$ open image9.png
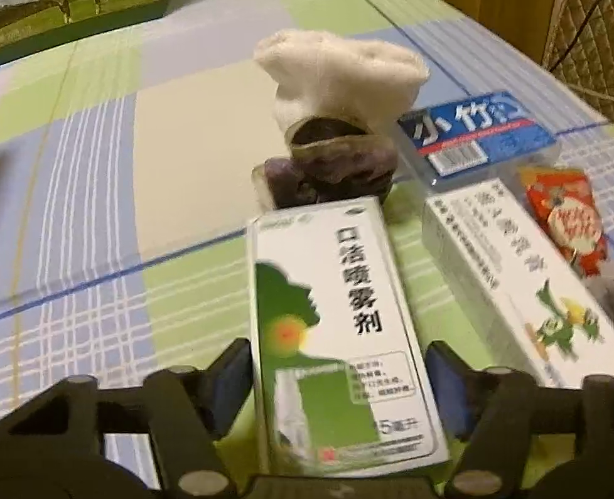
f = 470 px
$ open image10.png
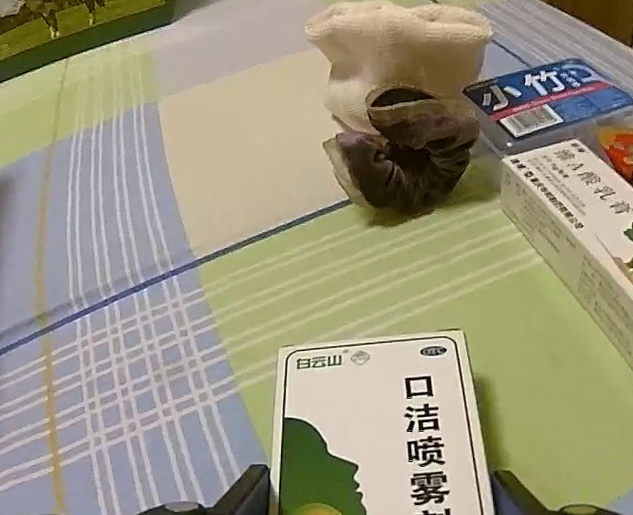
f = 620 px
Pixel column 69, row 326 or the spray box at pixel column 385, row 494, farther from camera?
pixel column 69, row 326
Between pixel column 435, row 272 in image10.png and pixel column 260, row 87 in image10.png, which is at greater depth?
pixel column 260, row 87 in image10.png
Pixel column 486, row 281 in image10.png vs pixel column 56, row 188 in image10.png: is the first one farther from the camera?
no
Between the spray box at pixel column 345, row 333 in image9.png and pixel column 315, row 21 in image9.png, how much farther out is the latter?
9.1 in
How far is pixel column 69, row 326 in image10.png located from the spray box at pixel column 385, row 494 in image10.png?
6.9 in
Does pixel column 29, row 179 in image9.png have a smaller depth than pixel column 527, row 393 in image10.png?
no
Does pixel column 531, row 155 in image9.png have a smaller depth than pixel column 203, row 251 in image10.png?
yes
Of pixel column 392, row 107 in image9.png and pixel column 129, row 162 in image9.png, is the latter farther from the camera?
yes
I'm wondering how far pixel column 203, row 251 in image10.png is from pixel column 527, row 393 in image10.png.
6.1 in
